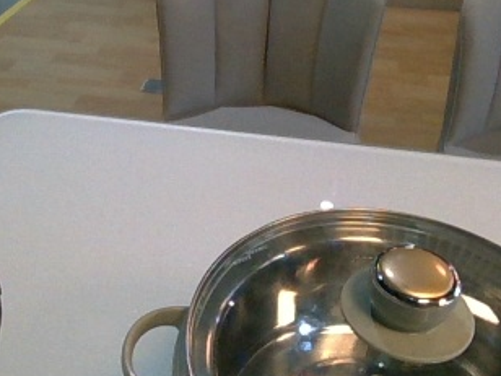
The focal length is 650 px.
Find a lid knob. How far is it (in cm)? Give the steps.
Pixel: (417, 288)
Edges: (370, 288), (459, 288)
Size in the image = 459 - 370 = 89 px
True size ≈ 4.4 cm
Distance = focal length · true size / size in the image = 650 · 4.4 / 89 = 32.1 cm
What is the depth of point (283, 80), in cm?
150.5
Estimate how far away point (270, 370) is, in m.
0.408
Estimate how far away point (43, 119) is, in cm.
87.4
